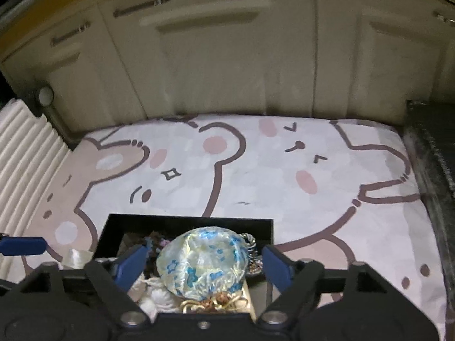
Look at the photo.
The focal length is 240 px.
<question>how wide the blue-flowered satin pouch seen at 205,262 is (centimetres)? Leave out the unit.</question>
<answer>8.5</answer>
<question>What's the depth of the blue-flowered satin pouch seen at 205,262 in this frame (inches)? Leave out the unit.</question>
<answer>8.5</answer>
